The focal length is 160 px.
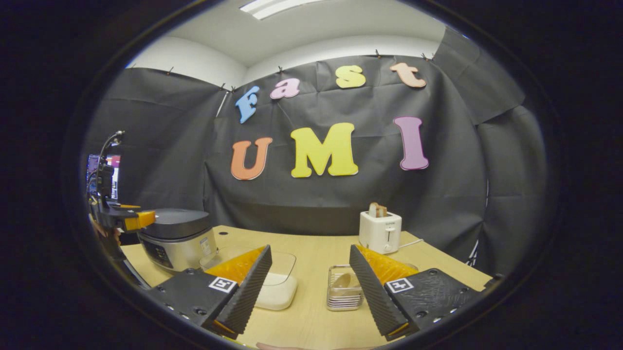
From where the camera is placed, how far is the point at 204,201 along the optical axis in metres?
0.957

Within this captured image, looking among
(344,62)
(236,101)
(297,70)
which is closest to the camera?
(344,62)

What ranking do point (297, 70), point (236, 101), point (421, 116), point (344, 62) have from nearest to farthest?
point (421, 116), point (344, 62), point (297, 70), point (236, 101)

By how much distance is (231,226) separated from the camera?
0.935 m

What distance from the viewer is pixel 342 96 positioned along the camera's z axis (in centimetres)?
82.6

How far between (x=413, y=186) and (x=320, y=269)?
608 mm

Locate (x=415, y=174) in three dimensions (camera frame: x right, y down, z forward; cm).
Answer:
(51.0, -2.3, 65.8)

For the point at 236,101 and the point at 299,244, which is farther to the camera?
the point at 236,101

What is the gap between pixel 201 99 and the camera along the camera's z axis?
41.81 inches

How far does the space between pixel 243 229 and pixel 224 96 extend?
161.6cm

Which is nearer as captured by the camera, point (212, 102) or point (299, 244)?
point (299, 244)

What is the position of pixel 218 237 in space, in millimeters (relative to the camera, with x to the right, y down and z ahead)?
(-484, 344, 639)

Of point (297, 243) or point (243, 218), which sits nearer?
point (297, 243)

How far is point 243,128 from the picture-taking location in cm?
104.4

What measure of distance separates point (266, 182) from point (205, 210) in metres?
0.595

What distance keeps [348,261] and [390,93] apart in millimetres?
998

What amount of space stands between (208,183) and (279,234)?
0.701 m

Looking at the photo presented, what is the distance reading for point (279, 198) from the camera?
85.0 centimetres

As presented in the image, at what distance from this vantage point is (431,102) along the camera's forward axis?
1.972ft

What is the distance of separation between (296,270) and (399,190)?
612 millimetres

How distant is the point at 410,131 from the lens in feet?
2.180

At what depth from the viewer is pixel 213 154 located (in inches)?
42.50

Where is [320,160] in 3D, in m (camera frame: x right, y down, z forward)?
(0.039, -0.106, 0.817)
